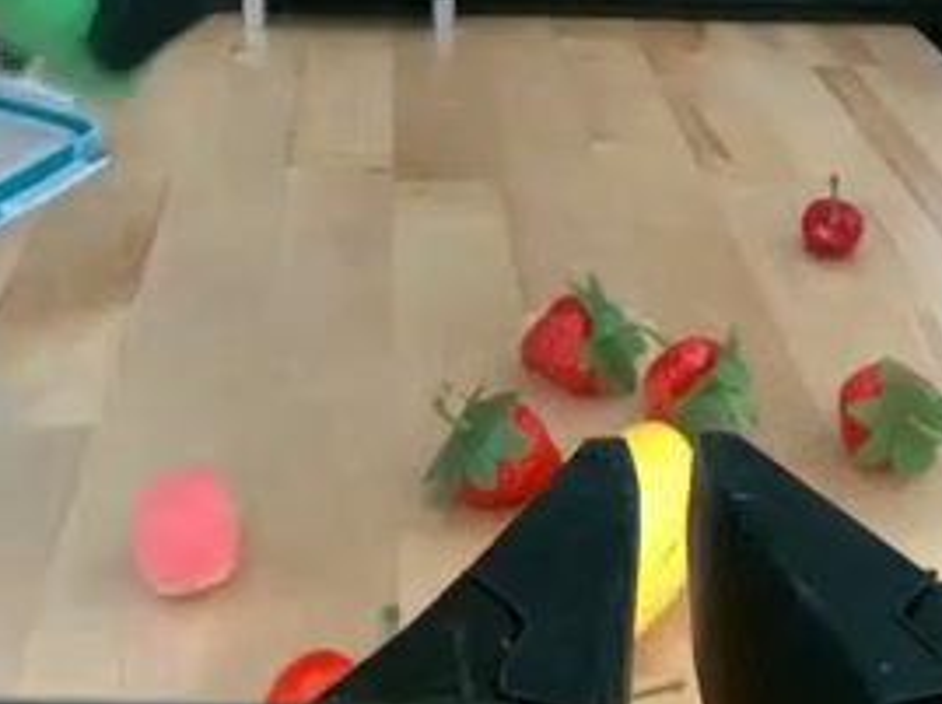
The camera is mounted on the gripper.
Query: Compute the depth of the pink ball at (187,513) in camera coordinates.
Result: That's 11.5 in.
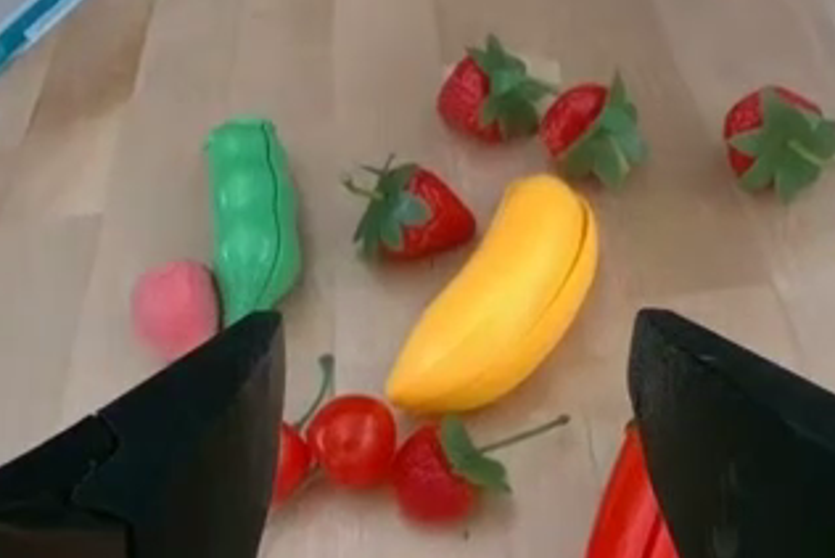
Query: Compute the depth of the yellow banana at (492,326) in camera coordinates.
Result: That's 9.5 in.
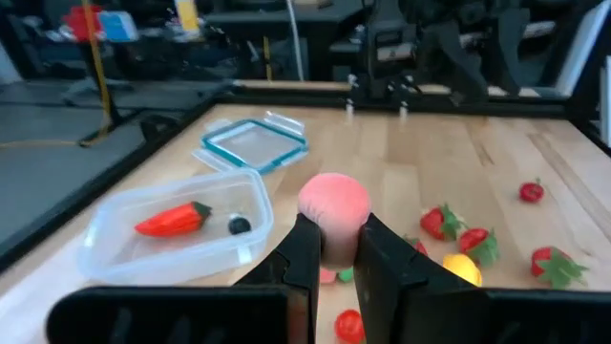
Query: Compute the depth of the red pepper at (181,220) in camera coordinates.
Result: That's 13.5 in.
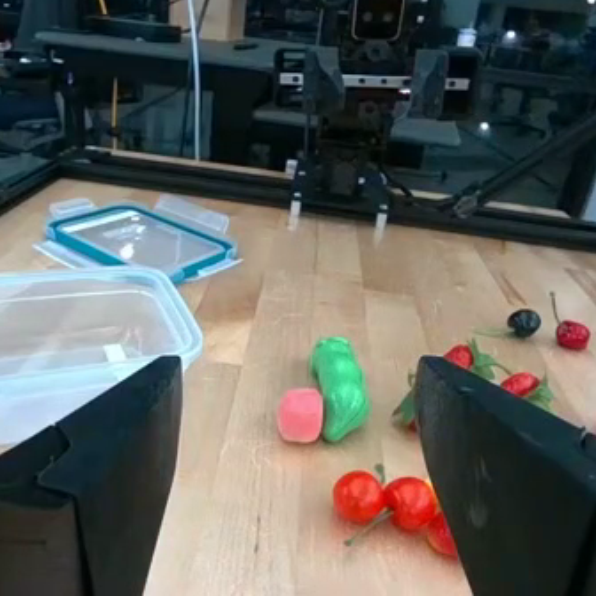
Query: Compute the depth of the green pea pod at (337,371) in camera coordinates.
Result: That's 14.2 in.
